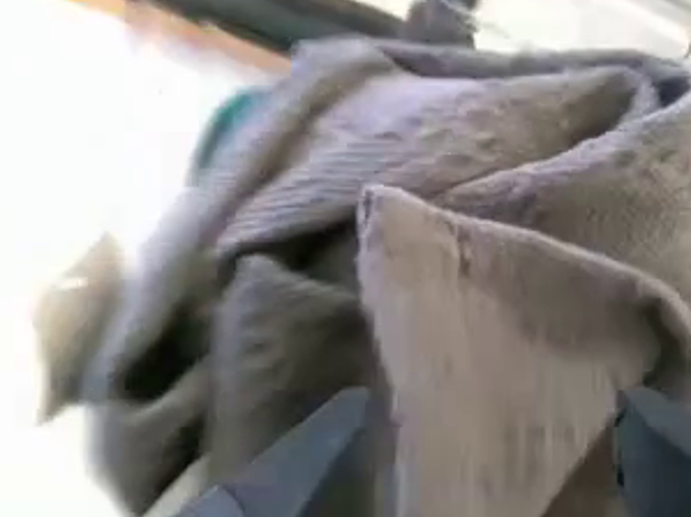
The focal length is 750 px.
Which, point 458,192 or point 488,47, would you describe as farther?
point 488,47

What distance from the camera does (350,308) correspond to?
0.160 metres

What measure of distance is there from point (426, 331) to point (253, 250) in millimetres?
47

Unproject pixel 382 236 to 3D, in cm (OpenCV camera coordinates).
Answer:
(0.7, -0.4, 13.9)

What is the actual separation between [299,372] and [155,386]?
41mm

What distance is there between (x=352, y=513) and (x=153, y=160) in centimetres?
19.5

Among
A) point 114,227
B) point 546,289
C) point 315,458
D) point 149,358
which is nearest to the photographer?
point 315,458

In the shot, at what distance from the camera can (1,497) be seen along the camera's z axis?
0.229 metres

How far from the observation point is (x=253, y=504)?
70 mm

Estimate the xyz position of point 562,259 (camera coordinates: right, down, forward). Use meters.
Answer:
(0.044, 0.000, 0.149)

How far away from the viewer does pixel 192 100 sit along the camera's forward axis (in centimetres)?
26.4

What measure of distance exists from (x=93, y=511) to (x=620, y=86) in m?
0.191

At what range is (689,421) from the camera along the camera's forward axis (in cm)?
8.7

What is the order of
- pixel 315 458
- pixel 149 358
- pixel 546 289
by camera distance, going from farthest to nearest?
1. pixel 149 358
2. pixel 546 289
3. pixel 315 458

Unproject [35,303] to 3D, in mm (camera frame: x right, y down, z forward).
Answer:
(-95, 14, 244)

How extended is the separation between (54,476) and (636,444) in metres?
0.190

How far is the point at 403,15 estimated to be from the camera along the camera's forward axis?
0.884ft

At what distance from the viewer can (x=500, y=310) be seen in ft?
0.484

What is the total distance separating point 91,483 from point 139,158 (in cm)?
10.5

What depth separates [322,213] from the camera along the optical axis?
0.161 metres

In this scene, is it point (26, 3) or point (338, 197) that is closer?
point (338, 197)

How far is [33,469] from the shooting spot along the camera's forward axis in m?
0.232

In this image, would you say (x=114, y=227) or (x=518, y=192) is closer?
(x=518, y=192)
